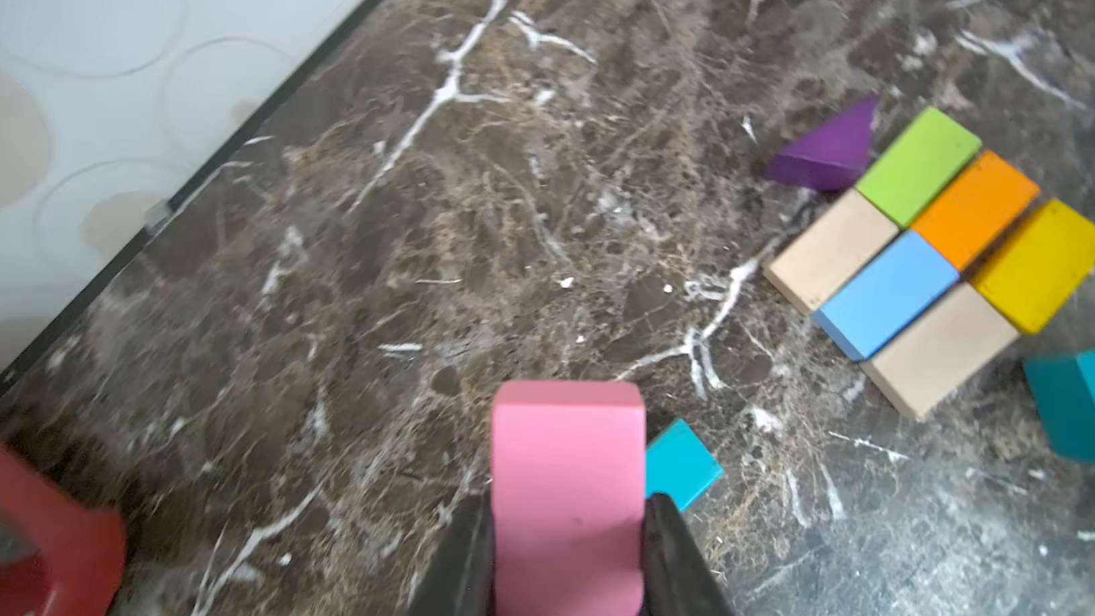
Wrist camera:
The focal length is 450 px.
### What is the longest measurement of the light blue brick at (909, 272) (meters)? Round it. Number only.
0.06

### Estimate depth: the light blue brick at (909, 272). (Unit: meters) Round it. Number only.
0.22

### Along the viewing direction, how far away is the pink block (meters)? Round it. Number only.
0.08

